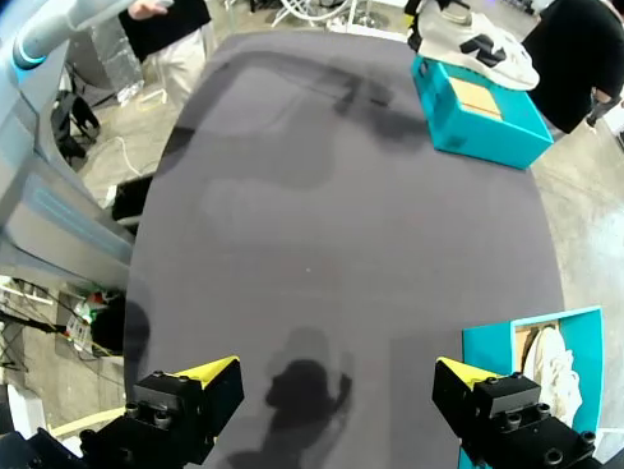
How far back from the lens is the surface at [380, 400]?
I'd say 37 cm.
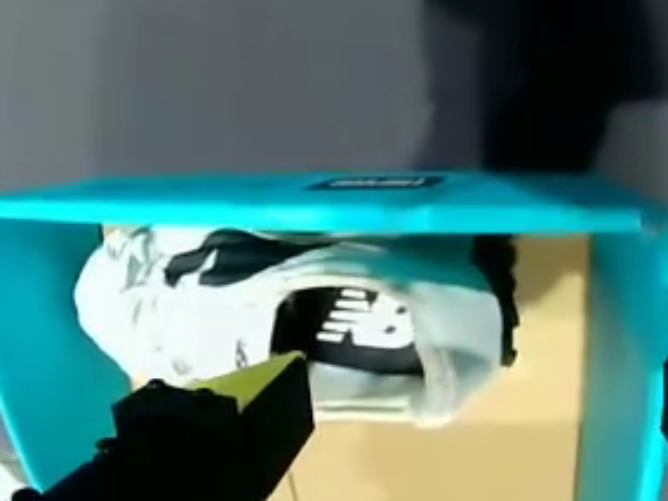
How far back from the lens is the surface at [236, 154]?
I'd say 32 cm.
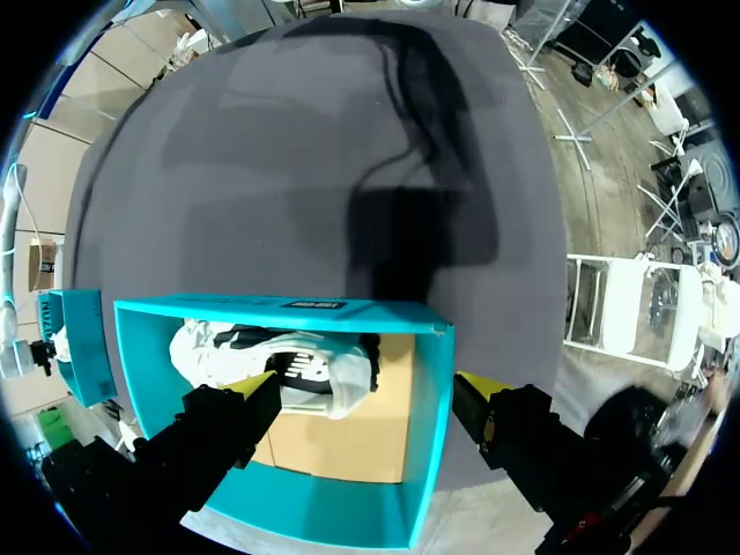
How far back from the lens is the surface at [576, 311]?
I'd say 98 cm.
